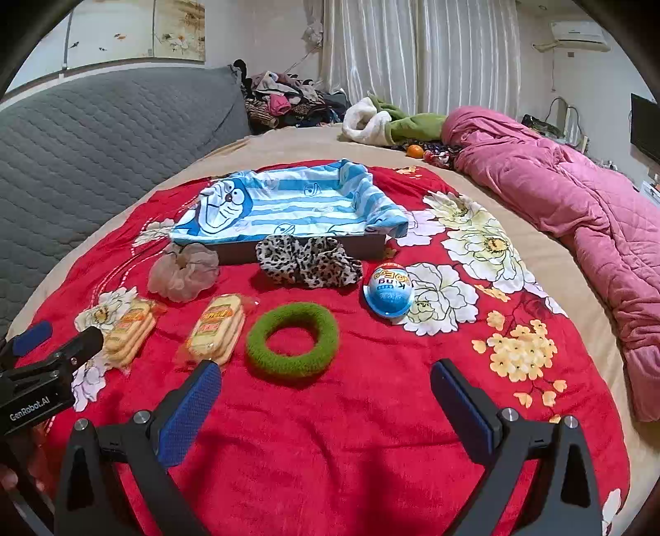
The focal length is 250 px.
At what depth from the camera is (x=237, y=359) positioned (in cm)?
20.5

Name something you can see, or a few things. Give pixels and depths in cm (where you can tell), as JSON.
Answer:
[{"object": "blue egg-shaped toy", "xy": [388, 291], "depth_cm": 23.3}, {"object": "pink quilt", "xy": [578, 198]}, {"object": "sheer beige scrunchie", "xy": [184, 270], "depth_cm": 26.7}, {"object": "orange", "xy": [415, 151], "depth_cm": 81.0}, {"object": "leopard scrunchie", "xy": [307, 262], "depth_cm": 26.7}, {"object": "blue striped cartoon towel", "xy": [285, 206], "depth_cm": 44.4}]

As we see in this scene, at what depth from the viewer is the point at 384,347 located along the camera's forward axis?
0.219 m

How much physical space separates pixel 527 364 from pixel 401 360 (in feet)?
0.414

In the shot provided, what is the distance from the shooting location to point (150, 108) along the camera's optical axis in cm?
64.6

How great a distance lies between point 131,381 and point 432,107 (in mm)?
2921

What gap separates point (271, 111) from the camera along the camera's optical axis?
145.2cm

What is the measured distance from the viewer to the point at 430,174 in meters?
0.548

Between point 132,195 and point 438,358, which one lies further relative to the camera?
point 132,195

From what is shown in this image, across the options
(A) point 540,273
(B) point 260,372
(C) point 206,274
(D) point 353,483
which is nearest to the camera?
(D) point 353,483

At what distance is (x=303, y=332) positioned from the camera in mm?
226

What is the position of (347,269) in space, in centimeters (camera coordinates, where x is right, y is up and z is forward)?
(2.1, 2.0, 26.7)

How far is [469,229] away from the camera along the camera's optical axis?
1.175 ft

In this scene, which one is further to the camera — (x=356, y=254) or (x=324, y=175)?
(x=324, y=175)

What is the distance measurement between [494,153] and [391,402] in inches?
28.53

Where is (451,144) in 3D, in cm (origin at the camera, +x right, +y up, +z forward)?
(42.8, 50.0, 70.4)

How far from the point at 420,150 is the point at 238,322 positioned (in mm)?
909

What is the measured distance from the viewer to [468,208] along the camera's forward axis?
16.34 inches
